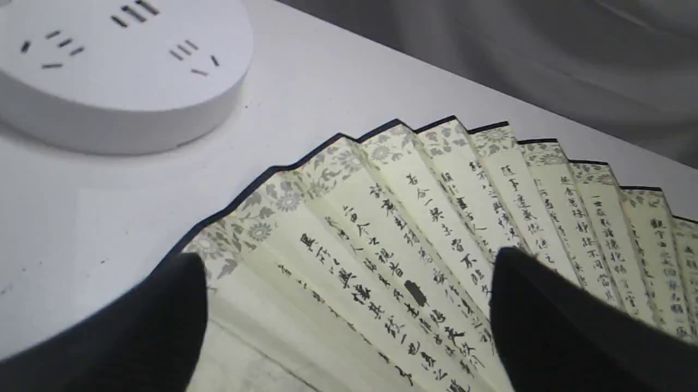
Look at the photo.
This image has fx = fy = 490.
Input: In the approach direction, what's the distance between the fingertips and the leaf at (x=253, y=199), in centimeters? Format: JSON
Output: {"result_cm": 12.5}
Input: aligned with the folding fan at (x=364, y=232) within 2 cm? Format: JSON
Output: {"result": false}
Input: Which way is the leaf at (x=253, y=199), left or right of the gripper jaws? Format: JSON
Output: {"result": "left"}
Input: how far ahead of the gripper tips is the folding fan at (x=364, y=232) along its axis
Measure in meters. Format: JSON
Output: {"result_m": 0.137}
